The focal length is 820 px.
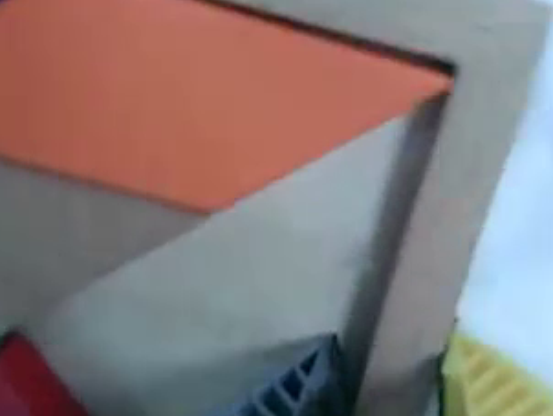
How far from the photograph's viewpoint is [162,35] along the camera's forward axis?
112 mm

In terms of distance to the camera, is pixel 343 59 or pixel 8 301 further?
pixel 8 301

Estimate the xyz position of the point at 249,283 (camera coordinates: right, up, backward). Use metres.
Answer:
(-0.004, -0.012, -0.129)

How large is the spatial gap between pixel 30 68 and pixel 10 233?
2.7 cm

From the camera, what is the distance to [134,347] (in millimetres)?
136

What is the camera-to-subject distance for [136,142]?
118 mm

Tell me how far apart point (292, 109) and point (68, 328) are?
2.06 inches

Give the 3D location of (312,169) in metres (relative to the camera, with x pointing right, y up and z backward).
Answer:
(0.005, 0.006, -0.121)

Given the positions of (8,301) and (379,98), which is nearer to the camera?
(379,98)

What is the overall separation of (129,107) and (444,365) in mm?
57

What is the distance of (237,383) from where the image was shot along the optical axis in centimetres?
13.5

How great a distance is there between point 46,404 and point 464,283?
0.07 m

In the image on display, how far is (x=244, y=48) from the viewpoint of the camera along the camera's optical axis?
111 mm

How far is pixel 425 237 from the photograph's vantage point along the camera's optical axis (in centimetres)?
11.7

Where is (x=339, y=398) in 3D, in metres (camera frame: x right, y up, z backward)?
(0.009, -0.028, -0.123)

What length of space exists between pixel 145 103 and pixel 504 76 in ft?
0.16

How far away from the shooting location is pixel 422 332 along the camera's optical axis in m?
0.12

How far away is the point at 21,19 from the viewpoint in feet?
0.38

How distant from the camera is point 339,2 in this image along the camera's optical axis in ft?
0.36

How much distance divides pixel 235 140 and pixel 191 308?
0.100 feet

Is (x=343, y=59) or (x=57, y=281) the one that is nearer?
(x=343, y=59)
